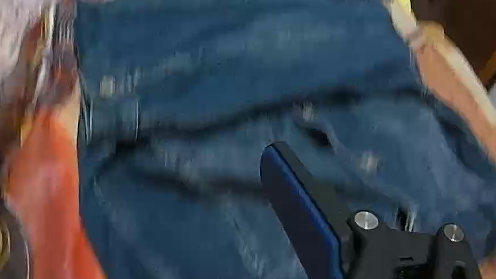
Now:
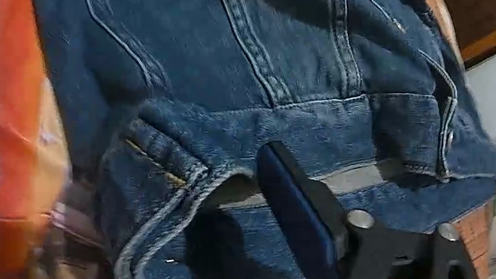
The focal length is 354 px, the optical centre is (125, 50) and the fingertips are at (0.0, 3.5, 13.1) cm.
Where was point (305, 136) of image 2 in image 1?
out of view
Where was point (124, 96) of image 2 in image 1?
out of view
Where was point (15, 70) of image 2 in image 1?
out of view
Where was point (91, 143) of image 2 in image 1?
out of view
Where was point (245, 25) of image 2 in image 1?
[233, 220]
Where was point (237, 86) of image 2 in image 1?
[230, 271]
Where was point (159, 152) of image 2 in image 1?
out of view
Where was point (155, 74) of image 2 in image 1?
[173, 277]
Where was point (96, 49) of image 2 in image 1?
[135, 270]
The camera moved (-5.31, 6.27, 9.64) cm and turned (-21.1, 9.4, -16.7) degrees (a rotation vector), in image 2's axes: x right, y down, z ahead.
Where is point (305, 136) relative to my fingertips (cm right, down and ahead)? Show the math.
In image 1: out of view, so can't triangulate
Estimated depth ~ 14.5 cm
Right of the camera ~ 8.3 cm
Down from the camera ~ 4.0 cm
Offset = (right, down, depth) - fingertips = (8.3, 4.0, 14.5) - (0.0, 3.5, 13.1) = (8.3, 0.5, 1.4) cm
Is that point where the fingertips would close? no
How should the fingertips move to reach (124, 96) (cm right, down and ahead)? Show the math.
In image 1: out of view, so can't triangulate
Estimated depth ~ 15.0 cm
Right of the camera = (x - centre x) * depth / focal length = (124 - 125) * 15.0 / 354 = 0.0 cm
Down from the camera = (y - centre y) * depth / focal length = (96 - 50) * 15.0 / 354 = 1.9 cm
Offset = (right, down, depth) - fingertips = (0.0, 1.9, 15.0) - (0.0, 3.5, 13.1) = (0.0, -1.6, 1.9) cm
Is that point where the fingertips would close? no
